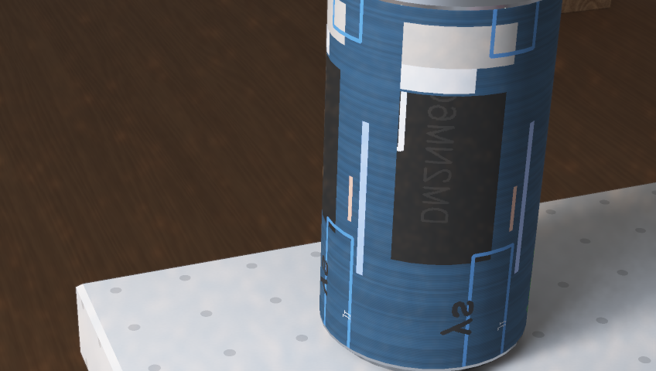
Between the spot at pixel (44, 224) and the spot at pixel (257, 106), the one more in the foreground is the spot at pixel (44, 224).
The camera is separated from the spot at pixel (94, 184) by 2.2m.
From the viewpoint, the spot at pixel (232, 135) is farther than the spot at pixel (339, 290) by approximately 2.0m.
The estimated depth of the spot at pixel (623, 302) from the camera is 0.4m.
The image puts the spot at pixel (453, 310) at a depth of 0.4m.
